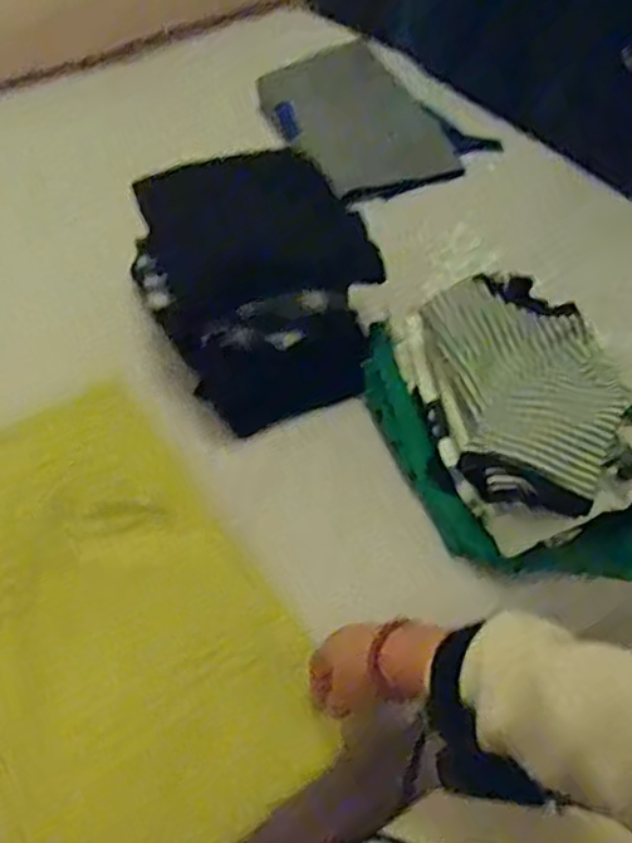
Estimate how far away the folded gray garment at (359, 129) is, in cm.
124.6
